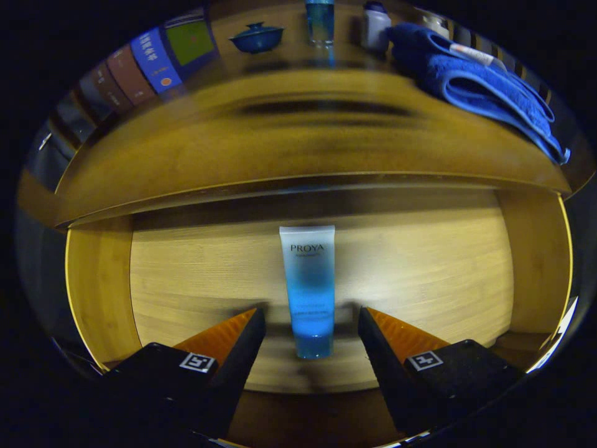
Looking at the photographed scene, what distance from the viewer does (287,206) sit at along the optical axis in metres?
0.188

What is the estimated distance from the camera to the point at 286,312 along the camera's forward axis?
0.167m

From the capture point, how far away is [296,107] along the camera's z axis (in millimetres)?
87

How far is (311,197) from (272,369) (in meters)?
0.204

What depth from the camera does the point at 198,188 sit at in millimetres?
73

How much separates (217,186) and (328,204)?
0.126 m

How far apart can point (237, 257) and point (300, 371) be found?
14.8 centimetres

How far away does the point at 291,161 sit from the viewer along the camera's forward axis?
7.3 centimetres

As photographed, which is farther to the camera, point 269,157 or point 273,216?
point 273,216

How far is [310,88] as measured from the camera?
0.096 m

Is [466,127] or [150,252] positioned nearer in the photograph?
[466,127]

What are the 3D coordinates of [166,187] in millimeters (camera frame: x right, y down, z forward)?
(-59, -19, 77)

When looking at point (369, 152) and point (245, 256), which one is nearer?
point (369, 152)

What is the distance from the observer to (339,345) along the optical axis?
0.154 metres

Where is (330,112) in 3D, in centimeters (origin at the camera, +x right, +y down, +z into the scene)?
(1.4, -6.2, 8.4)

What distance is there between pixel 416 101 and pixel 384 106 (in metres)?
0.029

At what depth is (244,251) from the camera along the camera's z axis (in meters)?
0.183

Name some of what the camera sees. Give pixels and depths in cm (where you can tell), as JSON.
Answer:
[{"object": "open drawer", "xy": [439, 273], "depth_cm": 15.6}, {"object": "tube", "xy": [308, 289]}, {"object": "desk", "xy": [308, 149], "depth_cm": 7.5}]
